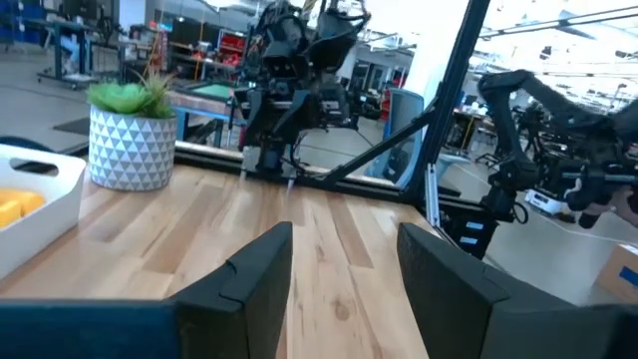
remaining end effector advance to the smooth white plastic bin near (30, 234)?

~198 millimeters.

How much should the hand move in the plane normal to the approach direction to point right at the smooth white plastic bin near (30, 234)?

315 millimeters left, 110 millimeters down.

